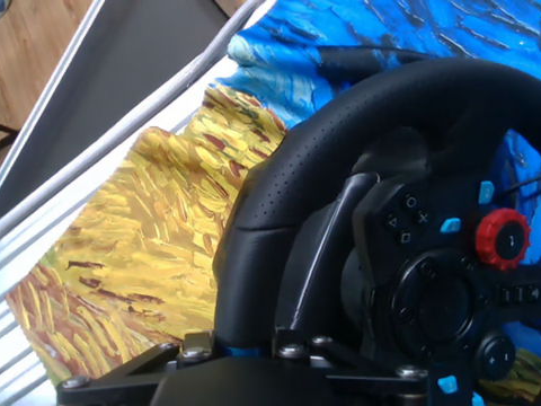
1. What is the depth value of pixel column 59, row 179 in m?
0.641 metres.
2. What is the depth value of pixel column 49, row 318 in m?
0.607 metres.
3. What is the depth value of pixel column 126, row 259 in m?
0.584 metres.
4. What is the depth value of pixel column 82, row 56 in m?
0.797 metres.
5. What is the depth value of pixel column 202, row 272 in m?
0.547 metres.
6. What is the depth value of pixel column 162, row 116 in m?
0.600 metres.
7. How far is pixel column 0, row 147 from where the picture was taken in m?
2.172 metres.
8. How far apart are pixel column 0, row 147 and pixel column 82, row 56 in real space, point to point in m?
1.628 metres.
